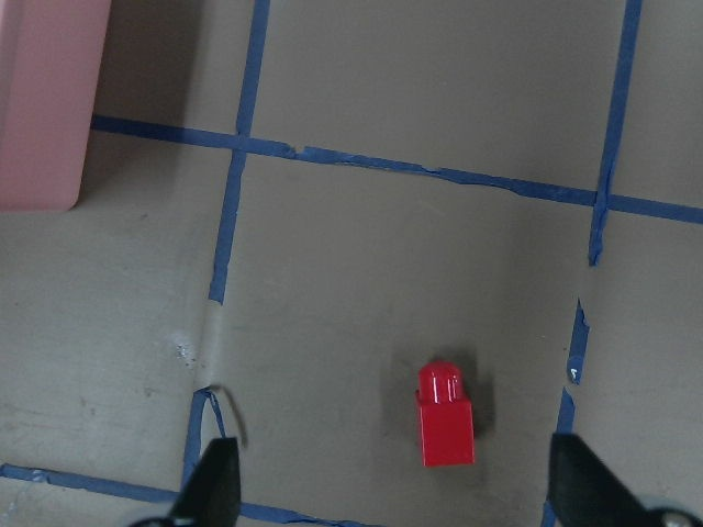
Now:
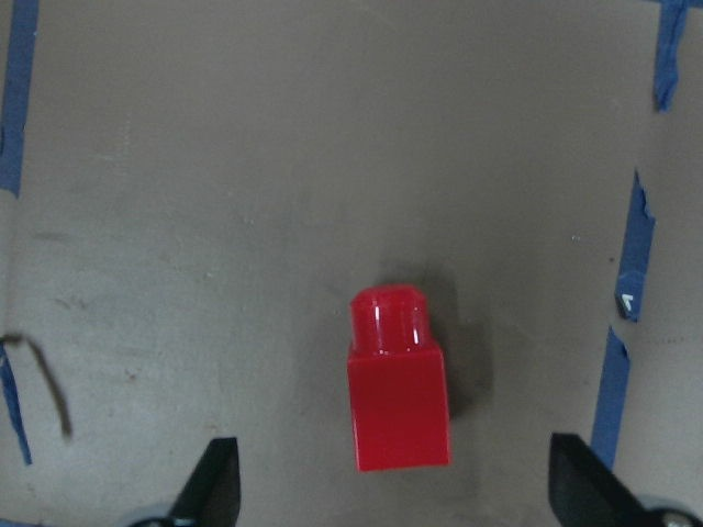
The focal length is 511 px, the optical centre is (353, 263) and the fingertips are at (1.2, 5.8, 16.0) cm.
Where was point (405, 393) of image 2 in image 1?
[450, 424]
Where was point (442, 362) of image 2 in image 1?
[470, 407]
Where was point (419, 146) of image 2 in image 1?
[455, 283]
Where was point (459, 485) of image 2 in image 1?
[476, 477]
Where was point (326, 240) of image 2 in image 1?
[402, 334]
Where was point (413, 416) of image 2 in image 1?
[455, 437]
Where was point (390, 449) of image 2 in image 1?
[442, 455]
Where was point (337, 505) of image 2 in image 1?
[405, 488]
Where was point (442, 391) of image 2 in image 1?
[470, 423]
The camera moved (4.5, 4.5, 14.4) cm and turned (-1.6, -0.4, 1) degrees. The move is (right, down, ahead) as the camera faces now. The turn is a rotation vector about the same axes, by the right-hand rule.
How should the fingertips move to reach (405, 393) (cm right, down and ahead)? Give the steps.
Same point in image 1: (450, 424)
Lens distortion: small
Without the rotation = (450, 424) rotated by (1.6, 0.4, -1) degrees = (456, 407)
Shift in x = 456 − 405 = 51 px
Pixels from centre = 456 − 353 = 103 px
Depth = (focal length × move right − pixels from centre × move ahead) ÷ shift = (511 × 4.5 − 103 × 14.4) ÷ 51 = (2299.5 − 1483.2) ÷ 51 = 816.3 ÷ 51 = 16.0 cm
Right of the camera = (x − centre x) × depth ÷ focal length = (405 − 353) × 16.0 ÷ 511 = 1.6 cm
Down from the camera = (y − centre y) × depth ÷ focal length = (393 − 263) × 16.0 ÷ 511 = 4.1 cm
From the fingertips = (right, down, depth) − fingertips = (1.6, 4.1, 16.0) − (1.2, 5.8, 16.0) = (0.4, -1.7, 0.0) cm
Would closing now pinch that exact spot? maybe
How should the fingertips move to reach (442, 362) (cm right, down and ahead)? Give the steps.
Same point in image 1: (470, 407)
Lens distortion: small
Without the rotation = (470, 407) rotated by (1.6, 0.4, -1) degrees = (475, 390)
Shift in x = 475 − 442 = 33 px
Pixels from centre = 475 − 353 = 122 px
Depth = (focal length × move right − pixels from centre × move ahead) ÷ shift = (511 × 4.5 − 122 × 14.4) ÷ 33 = (2299.5 − 1756.8) ÷ 33 = 542.7 ÷ 33 = 16.4 cm
Right of the camera = (x − centre x) × depth ÷ focal length = (442 − 353) × 16.4 ÷ 511 = 2.9 cm
Down from the camera = (y − centre y) × depth ÷ focal length = (362 − 263) × 16.4 ÷ 511 = 3.2 cm
From the fingertips = (right, down, depth) − fingertips = (2.9, 3.2, 16.4) − (1.2, 5.8, 16.0) = (1.7, -2.6, 0.4) cm
Would closing now pinch that exact spot? no
